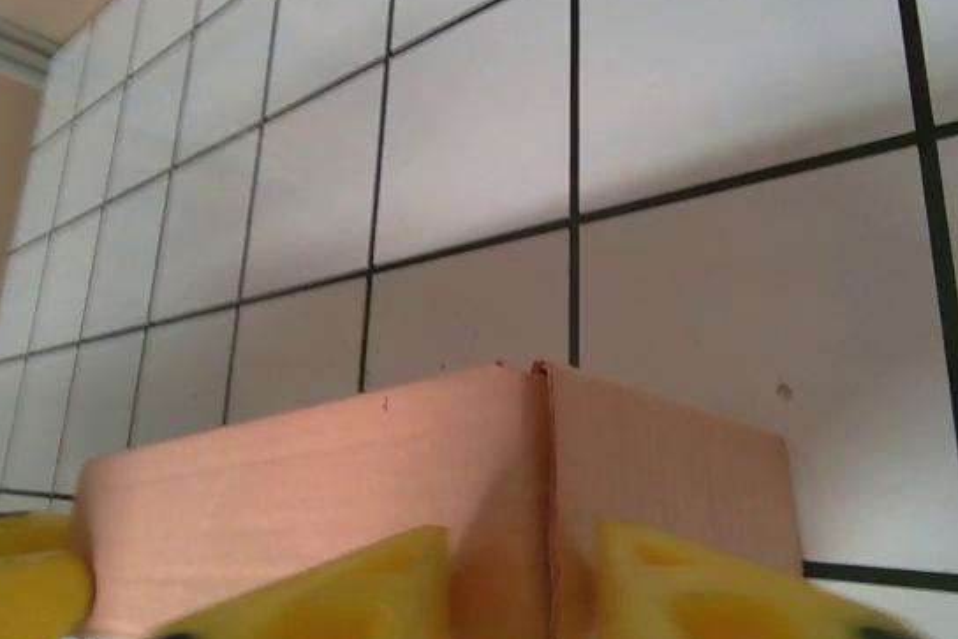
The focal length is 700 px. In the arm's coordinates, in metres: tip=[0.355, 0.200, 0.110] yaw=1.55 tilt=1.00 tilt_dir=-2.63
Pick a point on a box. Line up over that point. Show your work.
Box: pixel (296, 492)
Spot straight below the gripper: (522, 561)
Gap right in the picture ≈ -0.047 m
Gap up in the picture ≈ 0.011 m
Picture right, in the arm's axes = (cos(yaw), sin(yaw)) = (cos(1.55), sin(1.55)) = (0.021, 1.000)
Picture up, in the arm's axes = (-sin(yaw), cos(yaw)) = (-1.000, 0.021)
Move = gap right · picture right + gap up · picture up = -0.047 · (0.021, 1.000) + 0.011 · (-1.000, 0.021) = (-0.012, -0.047) m
Target = tip + move = (0.355, 0.200) + (-0.012, -0.047) = (0.343, 0.153) m
Length of the move = √((-0.012)² + (-0.047)²) = 0.049 m
Lined up already (within 0.02 m)? 0.049 ≥ 0.02, so no
